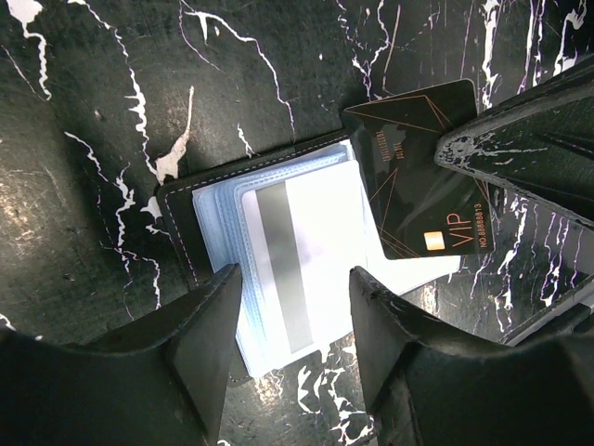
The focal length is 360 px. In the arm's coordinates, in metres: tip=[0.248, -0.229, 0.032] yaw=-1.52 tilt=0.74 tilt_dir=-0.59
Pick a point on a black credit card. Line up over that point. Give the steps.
Black credit card: pixel (422, 177)
Going straight down, the gripper lands at: (284, 265)
Gap right in the image ≈ 0.064 m
Gap up in the image ≈ 0.036 m
Image right, in the arm's axes = (cos(yaw), sin(yaw)) = (cos(-1.52), sin(-1.52)) = (0.051, -0.999)
Image up, in the arm's axes = (-sin(yaw), cos(yaw)) = (0.999, 0.051)
Move = gap right × image right + gap up × image up = 0.064 × (0.051, -0.999) + 0.036 × (0.999, 0.051) = (0.039, -0.062) m
Goal = tip + move = (0.248, -0.229) + (0.039, -0.062) = (0.287, -0.291) m
Length of the move = √(0.039² + (-0.062)²) = 0.073 m
Lined up to begin with (within 0.02 m)? 0.073 ≥ 0.02, so no
